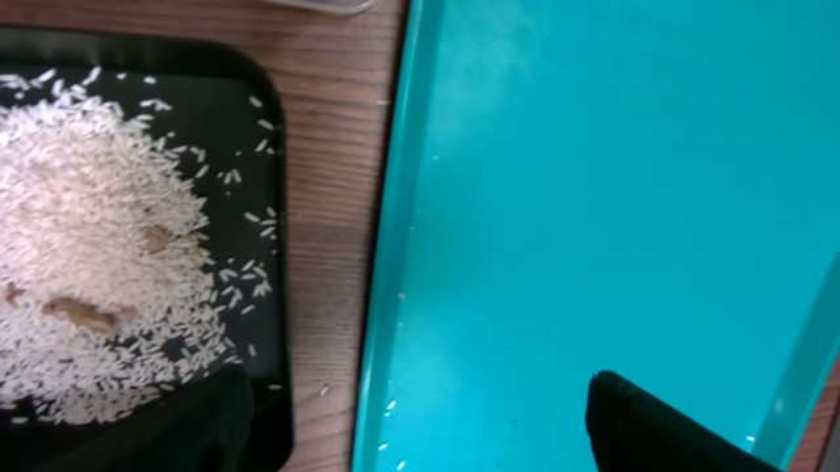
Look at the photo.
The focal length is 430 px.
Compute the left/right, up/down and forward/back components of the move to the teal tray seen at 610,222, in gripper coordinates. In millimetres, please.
103 mm to the right; 22 mm down; 139 mm forward
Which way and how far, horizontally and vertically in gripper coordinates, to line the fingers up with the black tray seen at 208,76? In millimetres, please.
87 mm to the left; 55 mm up
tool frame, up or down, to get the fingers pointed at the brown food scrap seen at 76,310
down
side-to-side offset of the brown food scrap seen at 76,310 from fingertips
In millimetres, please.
153 mm to the left
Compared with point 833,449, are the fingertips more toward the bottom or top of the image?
top
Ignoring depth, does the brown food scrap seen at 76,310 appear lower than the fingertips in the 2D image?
nope
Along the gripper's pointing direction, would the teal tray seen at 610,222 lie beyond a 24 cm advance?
nope
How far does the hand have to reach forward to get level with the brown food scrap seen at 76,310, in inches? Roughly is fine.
3 in
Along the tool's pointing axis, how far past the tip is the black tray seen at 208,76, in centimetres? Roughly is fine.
11 cm
